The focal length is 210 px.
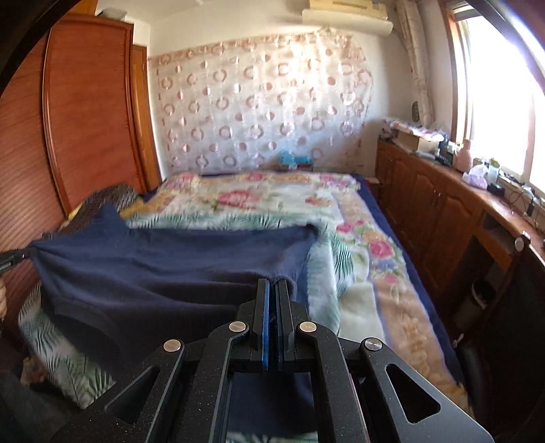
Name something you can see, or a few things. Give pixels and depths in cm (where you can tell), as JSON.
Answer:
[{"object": "circle-patterned curtain", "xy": [258, 102], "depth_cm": 169.0}, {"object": "floral-covered bed", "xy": [367, 239], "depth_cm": 79.4}, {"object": "window", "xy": [500, 98]}, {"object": "wooden wardrobe", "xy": [88, 112]}, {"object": "long wooden cabinet", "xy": [432, 207], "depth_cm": 99.8}]

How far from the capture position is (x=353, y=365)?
0.062 meters

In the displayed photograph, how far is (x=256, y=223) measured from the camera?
0.431 m

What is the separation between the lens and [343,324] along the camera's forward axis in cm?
46.9

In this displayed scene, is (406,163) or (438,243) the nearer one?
(438,243)

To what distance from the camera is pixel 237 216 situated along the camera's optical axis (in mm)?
463

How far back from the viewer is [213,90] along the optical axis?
163.5 cm

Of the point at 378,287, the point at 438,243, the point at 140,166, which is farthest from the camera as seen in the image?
the point at 140,166

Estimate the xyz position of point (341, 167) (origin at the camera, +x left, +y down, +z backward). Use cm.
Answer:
(-67.0, -63.2, -189.5)

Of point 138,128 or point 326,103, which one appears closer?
point 138,128

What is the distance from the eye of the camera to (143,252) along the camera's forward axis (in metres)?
0.350

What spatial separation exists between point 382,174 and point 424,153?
1.920 feet

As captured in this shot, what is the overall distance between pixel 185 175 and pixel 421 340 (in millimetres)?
1653

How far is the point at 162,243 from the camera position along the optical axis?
14.74 inches

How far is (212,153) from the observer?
1.996 m

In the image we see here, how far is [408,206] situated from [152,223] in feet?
5.045

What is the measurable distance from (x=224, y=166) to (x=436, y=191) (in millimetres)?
1881

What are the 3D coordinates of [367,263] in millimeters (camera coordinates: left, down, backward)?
(-327, 106, -670)
